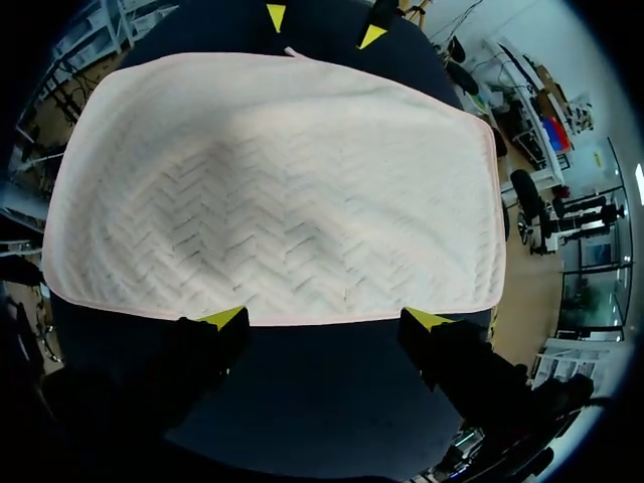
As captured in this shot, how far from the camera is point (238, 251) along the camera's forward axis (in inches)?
6.78

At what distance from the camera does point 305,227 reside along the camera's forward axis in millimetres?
188

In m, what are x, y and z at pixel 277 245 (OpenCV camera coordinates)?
(-0.043, 0.005, 0.181)

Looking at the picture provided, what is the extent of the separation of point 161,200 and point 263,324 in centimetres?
15.4

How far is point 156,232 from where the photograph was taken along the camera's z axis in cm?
15.3

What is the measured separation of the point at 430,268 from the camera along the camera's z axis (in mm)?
216

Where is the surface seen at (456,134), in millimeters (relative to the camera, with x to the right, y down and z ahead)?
(200, -163, 254)

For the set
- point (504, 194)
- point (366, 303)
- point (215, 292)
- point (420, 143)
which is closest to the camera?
point (215, 292)

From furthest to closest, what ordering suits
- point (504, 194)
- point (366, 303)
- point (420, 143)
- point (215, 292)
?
point (504, 194) → point (420, 143) → point (366, 303) → point (215, 292)

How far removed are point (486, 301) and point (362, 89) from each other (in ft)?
1.127

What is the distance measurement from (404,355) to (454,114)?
14.20 inches

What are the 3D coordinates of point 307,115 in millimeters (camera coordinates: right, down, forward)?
(-22, -137, 204)

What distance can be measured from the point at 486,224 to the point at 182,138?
40.9cm

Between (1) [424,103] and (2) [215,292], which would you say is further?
(1) [424,103]

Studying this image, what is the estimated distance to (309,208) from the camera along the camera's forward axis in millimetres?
192

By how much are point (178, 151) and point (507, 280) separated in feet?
6.841

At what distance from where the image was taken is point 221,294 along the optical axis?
0.535ft

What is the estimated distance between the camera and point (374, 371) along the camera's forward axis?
0.628ft

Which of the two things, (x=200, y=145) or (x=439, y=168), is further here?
(x=439, y=168)

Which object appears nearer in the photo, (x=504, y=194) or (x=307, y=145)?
(x=307, y=145)

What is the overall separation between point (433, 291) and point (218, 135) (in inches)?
11.33

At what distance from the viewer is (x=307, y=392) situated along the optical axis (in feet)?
0.564

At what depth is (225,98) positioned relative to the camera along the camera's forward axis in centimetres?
18.6
